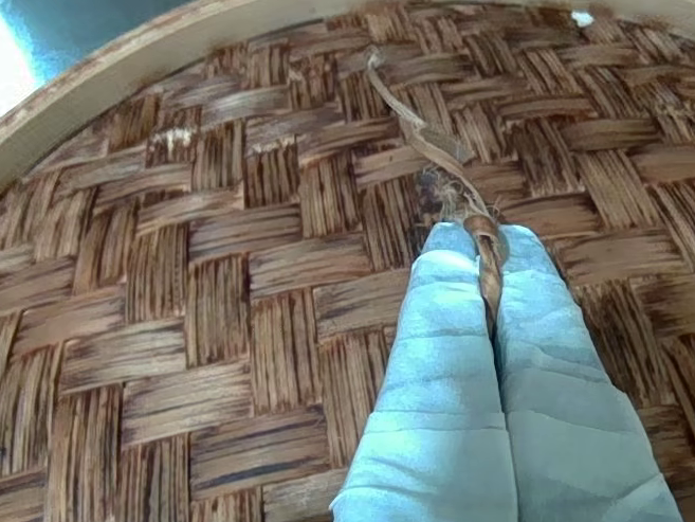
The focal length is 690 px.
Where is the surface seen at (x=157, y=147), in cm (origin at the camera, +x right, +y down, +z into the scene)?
(-5.1, -3.0, 19.3)

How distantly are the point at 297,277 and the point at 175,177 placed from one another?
0.05m

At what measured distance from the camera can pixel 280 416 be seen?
139 millimetres

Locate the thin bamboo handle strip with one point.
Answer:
[437,160]

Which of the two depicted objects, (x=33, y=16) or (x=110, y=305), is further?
(x=33, y=16)

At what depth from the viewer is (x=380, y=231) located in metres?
0.16

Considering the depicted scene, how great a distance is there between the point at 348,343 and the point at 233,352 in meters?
0.03

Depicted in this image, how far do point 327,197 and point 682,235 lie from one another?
0.276 feet

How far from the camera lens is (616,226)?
0.507ft

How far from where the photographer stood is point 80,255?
173 millimetres

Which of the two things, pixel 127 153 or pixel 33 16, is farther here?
pixel 33 16

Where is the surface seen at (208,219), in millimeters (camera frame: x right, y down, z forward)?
(-33, -10, 173)

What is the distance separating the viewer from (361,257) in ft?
0.51

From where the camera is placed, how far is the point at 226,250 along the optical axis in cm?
16.6

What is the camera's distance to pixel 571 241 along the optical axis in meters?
0.15

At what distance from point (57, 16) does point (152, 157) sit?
225mm

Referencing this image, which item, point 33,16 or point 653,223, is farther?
point 33,16

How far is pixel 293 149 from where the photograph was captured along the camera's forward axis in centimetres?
18.3
